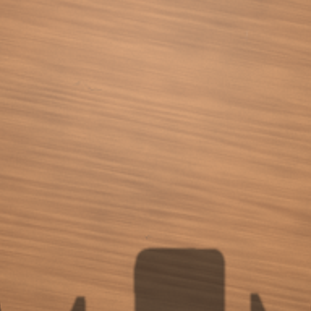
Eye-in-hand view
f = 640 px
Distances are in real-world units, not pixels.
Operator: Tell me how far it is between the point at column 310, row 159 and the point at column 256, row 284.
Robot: Roughly 0.06 meters
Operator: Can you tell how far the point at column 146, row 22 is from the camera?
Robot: Roughly 0.27 meters
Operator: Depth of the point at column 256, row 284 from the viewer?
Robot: Roughly 0.27 meters
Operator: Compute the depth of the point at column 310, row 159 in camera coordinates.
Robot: Roughly 0.27 meters
